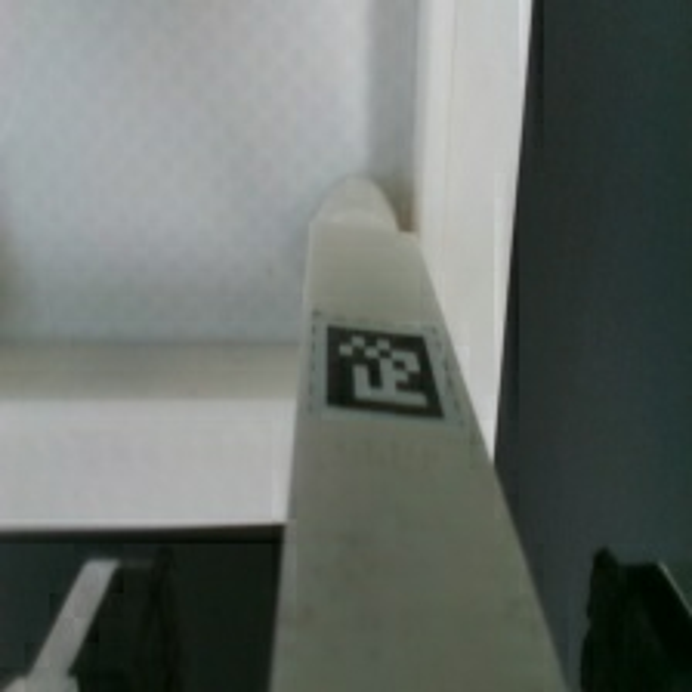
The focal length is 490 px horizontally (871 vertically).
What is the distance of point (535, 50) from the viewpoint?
164 mm

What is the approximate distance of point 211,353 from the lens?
0.581 ft

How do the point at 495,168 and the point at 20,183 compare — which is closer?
the point at 495,168

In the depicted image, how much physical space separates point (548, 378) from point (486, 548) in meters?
0.139

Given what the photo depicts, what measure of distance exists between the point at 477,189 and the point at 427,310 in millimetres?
47

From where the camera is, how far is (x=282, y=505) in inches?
6.54

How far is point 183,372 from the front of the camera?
0.552 ft

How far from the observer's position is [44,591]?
8.23 inches

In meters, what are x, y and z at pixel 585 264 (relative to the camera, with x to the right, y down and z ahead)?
(0.086, -0.016, 0.181)

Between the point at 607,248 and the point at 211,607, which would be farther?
the point at 211,607

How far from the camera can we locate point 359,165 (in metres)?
0.169

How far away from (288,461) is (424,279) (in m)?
0.066

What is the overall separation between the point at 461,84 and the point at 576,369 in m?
0.089

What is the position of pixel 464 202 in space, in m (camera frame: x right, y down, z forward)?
(0.034, -0.023, 0.147)

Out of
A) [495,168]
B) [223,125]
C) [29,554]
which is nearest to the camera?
[495,168]

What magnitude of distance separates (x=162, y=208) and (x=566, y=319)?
0.150 m

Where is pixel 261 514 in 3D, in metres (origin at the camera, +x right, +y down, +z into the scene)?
(-0.031, 0.033, 0.167)

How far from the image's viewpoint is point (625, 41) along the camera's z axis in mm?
164

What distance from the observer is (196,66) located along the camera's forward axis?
0.161 meters

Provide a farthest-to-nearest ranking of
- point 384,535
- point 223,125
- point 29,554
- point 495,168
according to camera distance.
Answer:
1. point 29,554
2. point 223,125
3. point 495,168
4. point 384,535

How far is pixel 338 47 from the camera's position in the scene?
6.30 inches

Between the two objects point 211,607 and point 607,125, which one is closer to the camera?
point 607,125

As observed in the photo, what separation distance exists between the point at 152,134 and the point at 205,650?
12.7 centimetres
